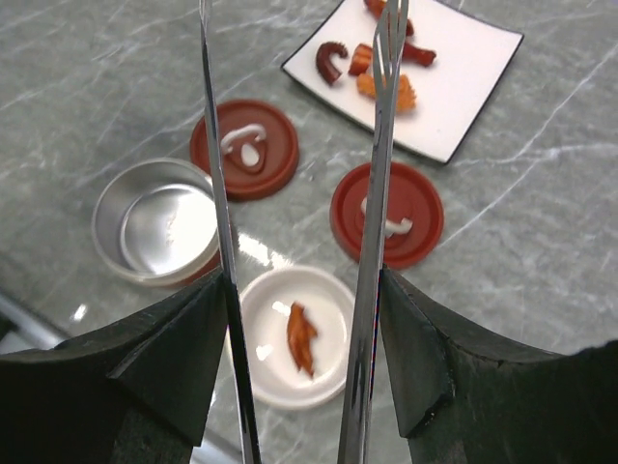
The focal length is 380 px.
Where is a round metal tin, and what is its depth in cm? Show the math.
Position in the image: (154, 217)
Edge pixels: (146, 161), (162, 286)
Apparent size = √((162 - 146)² + (286 - 161)²) = 126 px
Real size ≈ 11.6 cm
Distance = focal length · real size / apparent size = 380 · 11.6 / 126 = 35.0 cm
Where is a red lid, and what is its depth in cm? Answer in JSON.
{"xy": [415, 232], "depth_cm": 38.3}
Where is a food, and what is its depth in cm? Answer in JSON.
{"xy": [323, 63], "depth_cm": 42.6}
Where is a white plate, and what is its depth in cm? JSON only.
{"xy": [463, 87], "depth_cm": 44.1}
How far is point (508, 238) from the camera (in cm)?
40.1
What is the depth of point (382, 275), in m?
0.136
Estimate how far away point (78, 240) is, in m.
0.376
